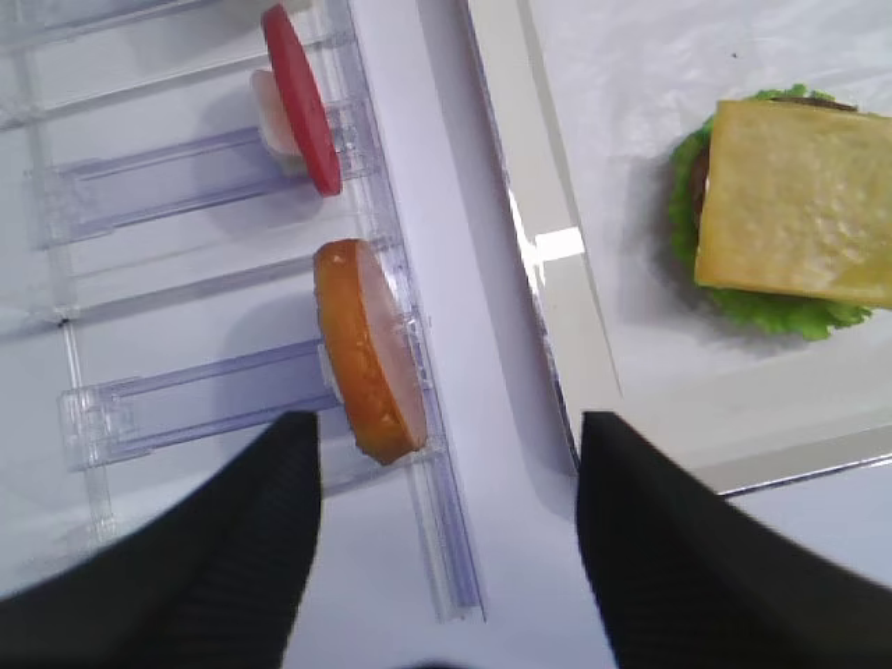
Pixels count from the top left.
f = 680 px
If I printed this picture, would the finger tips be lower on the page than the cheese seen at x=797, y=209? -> Yes.
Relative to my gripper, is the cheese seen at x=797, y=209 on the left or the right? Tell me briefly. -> From what I can see, right.
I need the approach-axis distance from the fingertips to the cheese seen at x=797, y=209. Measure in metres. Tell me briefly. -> Estimated 0.180 m.
